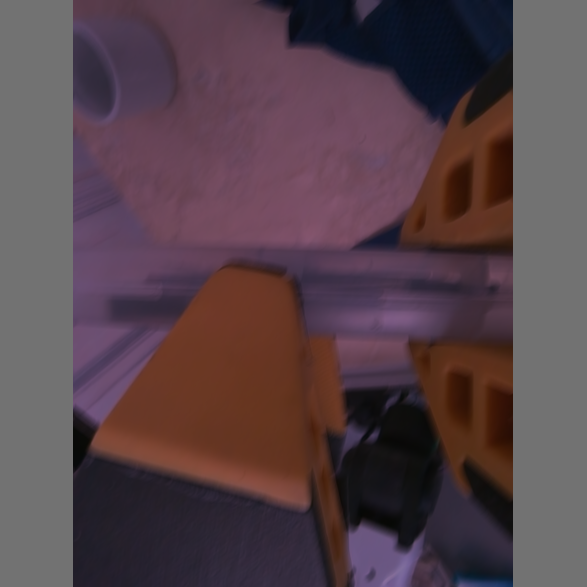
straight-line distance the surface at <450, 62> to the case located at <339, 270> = 19.2 cm.
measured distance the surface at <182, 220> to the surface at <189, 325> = 42.2 cm.
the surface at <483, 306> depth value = 6.7 cm.
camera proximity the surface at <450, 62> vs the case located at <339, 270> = The case located at <339, 270>.
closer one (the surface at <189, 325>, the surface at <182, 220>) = The surface at <189, 325>.
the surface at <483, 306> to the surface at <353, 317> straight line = 2.4 cm.
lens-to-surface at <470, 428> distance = 6.2 cm.
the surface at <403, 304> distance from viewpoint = 7.0 cm.
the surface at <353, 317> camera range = 7.2 cm.
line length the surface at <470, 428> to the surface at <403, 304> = 2.5 cm.
